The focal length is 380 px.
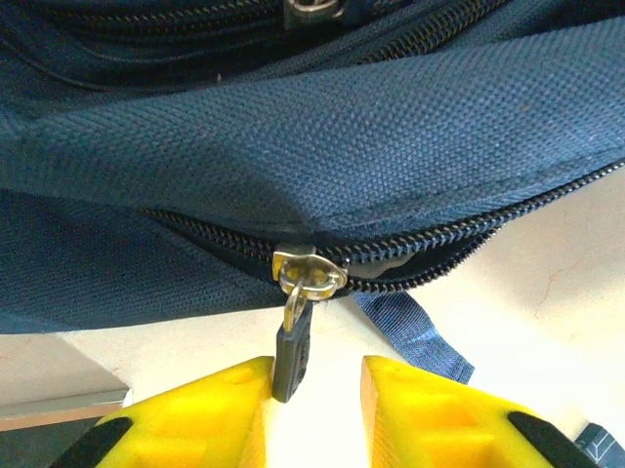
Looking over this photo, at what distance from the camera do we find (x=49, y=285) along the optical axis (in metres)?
0.12

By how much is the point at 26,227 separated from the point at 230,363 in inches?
4.61

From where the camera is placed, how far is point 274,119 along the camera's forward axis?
0.07m

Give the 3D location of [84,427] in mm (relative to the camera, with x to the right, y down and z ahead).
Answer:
(-101, 86, 167)

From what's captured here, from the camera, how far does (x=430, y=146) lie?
0.08 metres

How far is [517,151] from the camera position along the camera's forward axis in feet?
0.26

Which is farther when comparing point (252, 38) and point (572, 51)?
point (252, 38)

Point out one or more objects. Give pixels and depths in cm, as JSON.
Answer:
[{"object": "backpack", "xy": [312, 146], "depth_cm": 7.5}]

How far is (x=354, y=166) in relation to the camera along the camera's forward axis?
0.08 metres

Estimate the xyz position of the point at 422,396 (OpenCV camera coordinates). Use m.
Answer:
(0.020, 0.030, 0.070)

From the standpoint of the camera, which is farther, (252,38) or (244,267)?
(252,38)

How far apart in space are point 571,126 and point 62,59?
19.2 cm

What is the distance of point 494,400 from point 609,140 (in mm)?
61

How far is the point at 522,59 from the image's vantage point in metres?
0.07

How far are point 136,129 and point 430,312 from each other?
20.1 centimetres

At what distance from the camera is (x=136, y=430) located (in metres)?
0.06

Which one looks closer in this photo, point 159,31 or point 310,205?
point 310,205

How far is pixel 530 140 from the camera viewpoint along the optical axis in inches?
3.10
